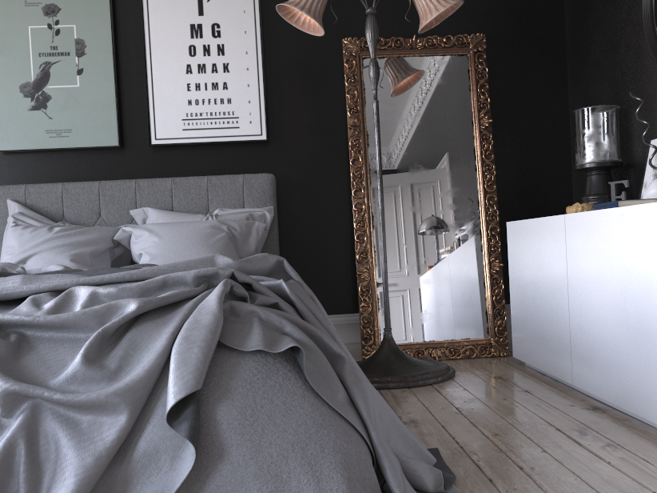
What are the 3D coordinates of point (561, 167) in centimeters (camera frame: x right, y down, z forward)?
(163, -55, 494)

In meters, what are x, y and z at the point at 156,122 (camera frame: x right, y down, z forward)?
(-1.14, -0.81, 4.73)

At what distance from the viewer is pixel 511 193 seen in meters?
4.92

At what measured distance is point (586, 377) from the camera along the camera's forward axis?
3278 millimetres

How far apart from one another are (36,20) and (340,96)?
6.67 ft

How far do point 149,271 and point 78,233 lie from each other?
193 cm

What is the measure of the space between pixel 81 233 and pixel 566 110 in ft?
10.9

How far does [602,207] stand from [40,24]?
3.70 m

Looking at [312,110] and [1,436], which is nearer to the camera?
[1,436]

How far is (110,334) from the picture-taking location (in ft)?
6.79

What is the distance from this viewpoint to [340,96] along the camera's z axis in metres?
4.85

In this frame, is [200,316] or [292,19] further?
[292,19]

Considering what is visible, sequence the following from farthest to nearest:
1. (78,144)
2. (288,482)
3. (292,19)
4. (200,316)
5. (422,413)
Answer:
(78,144), (292,19), (422,413), (200,316), (288,482)

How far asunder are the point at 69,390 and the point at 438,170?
3.29 metres

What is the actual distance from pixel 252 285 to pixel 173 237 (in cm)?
187

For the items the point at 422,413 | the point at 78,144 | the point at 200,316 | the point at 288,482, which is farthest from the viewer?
the point at 78,144

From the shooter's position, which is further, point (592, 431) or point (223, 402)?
point (592, 431)

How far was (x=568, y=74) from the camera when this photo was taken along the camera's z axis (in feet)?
16.2

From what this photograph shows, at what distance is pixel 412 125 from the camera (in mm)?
4804

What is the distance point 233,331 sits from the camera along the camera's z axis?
2.14 meters

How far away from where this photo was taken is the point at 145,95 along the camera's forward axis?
4.78 meters

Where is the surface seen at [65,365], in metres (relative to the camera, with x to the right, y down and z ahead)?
(-0.75, 0.34, 2.03)

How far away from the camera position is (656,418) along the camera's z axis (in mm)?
2648
